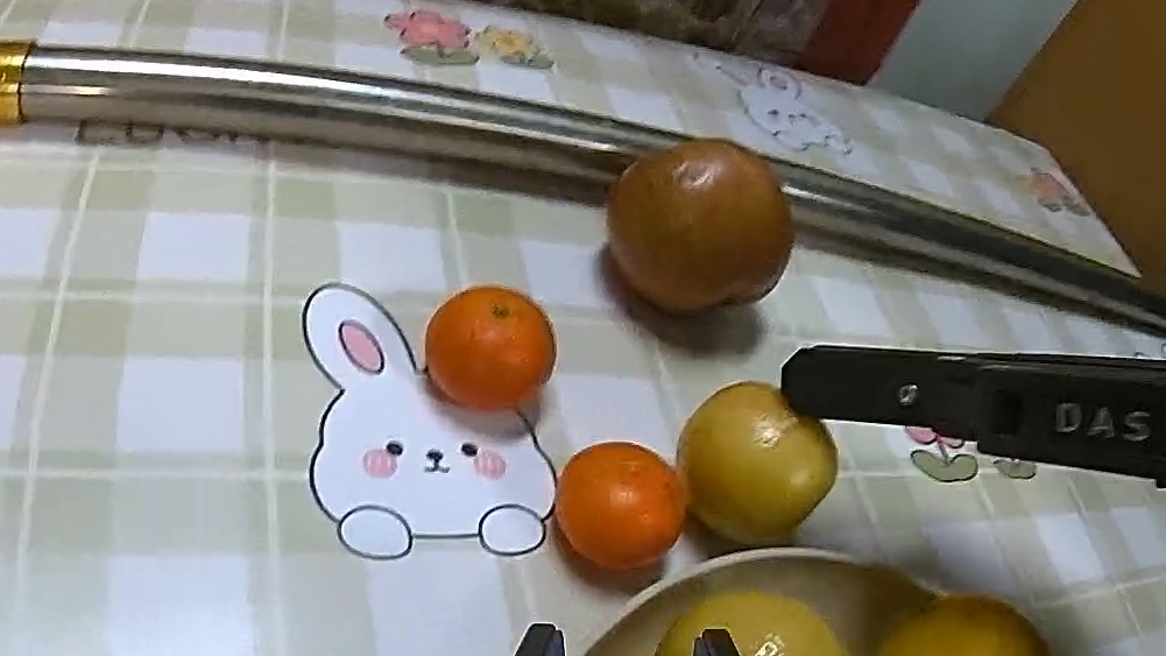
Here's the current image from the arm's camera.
[INFO] tabletop position in the image: (0, 470)
[INFO] required jaw opening for the yellow-green fruit at (757, 464): 4.0 centimeters
